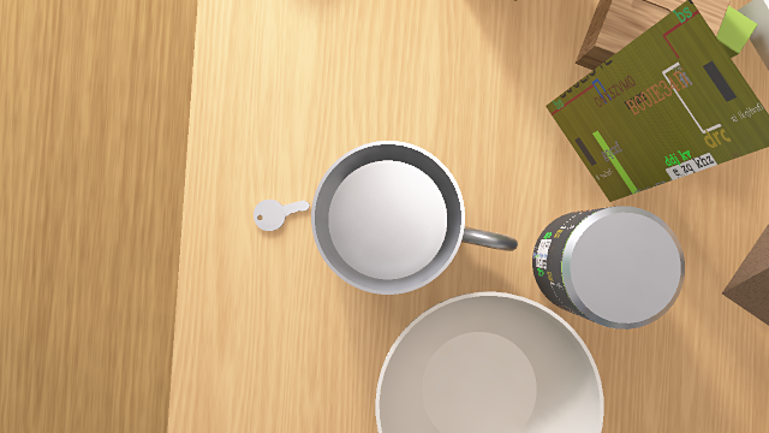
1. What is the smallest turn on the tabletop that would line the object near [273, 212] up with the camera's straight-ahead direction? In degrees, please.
61
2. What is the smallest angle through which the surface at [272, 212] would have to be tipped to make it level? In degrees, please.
0
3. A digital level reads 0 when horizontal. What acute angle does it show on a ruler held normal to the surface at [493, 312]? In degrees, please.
37
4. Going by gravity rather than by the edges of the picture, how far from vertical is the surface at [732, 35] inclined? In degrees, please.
90
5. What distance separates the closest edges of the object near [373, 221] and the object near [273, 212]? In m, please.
0.012
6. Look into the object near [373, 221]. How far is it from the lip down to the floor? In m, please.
0.079
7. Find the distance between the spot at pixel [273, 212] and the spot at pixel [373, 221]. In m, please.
0.073
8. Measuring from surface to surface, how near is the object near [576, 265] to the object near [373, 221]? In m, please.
0.019
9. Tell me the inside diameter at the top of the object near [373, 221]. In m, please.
0.093
